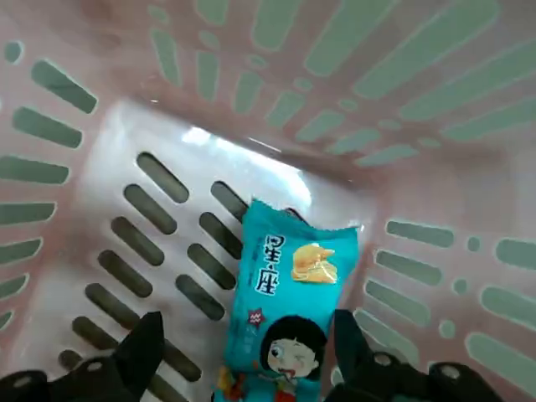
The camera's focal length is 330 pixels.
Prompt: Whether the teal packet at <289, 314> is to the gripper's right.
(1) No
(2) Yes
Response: 2

